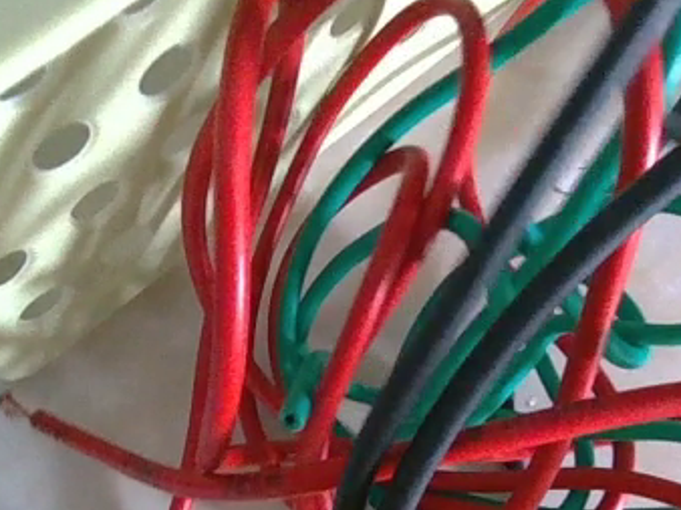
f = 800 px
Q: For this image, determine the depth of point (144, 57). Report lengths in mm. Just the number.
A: 87
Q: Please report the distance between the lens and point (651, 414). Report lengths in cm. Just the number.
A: 7.2
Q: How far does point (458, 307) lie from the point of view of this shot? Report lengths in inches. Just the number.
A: 2.7
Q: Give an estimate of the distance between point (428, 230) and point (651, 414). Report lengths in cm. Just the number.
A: 3.1
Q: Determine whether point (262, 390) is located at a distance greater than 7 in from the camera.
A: Nope
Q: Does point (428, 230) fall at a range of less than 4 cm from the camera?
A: Nope
